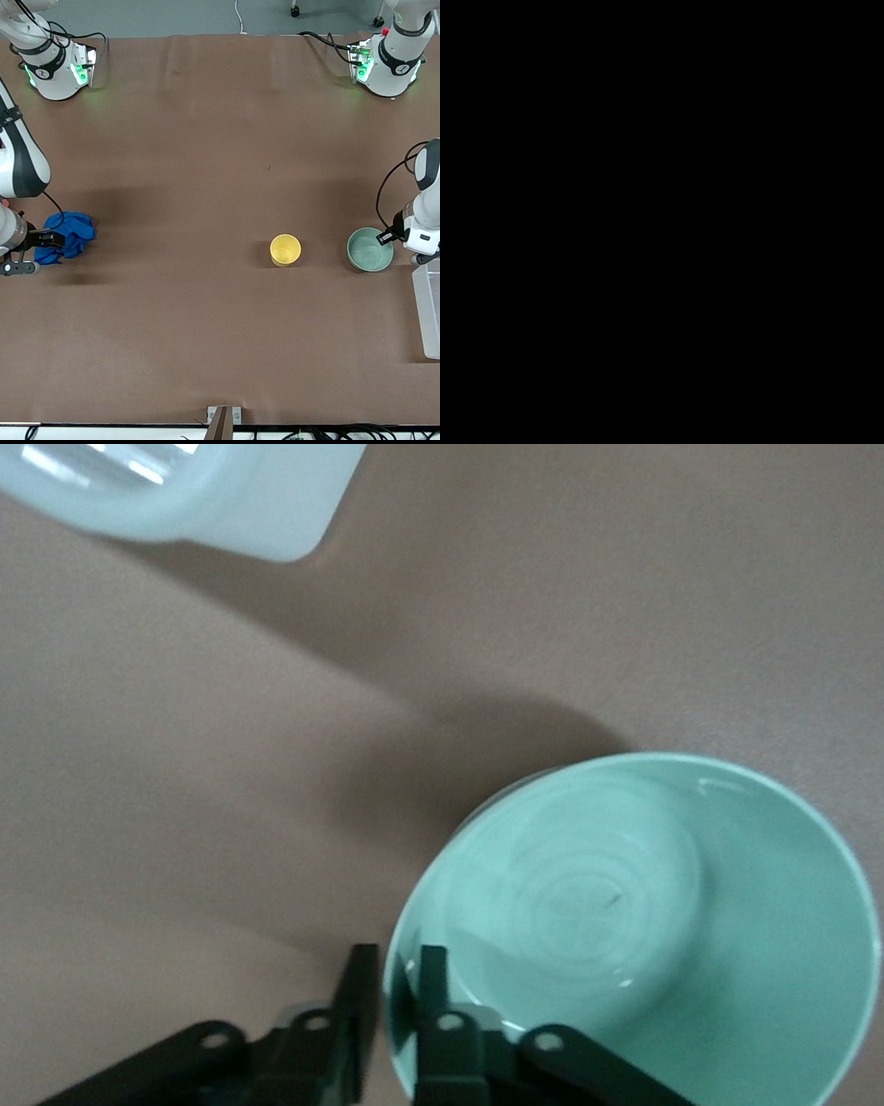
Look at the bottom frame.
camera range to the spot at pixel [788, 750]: 0.177 metres.
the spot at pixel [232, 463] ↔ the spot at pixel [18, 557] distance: 0.130 metres.
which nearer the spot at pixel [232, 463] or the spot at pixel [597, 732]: The spot at pixel [232, 463].
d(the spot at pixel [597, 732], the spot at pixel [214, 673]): 0.111 metres.
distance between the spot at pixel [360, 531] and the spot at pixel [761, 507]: 0.110 metres.
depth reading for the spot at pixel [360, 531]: 0.157 metres.
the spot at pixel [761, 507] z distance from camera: 0.162 metres.
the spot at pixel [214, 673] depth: 0.162 metres.
